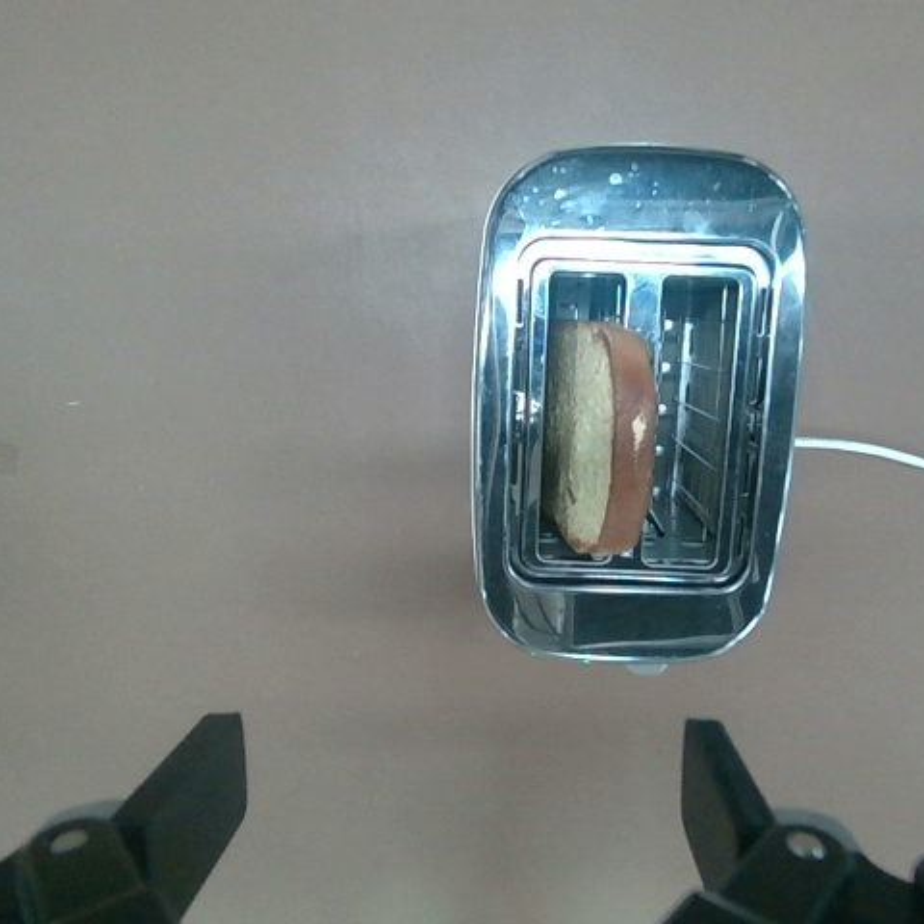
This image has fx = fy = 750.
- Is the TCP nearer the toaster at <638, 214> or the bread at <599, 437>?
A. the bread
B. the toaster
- A
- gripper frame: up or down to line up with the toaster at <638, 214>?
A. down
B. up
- B
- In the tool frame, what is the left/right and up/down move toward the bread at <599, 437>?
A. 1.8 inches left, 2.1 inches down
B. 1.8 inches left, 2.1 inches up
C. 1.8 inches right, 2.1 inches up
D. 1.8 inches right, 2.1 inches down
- C
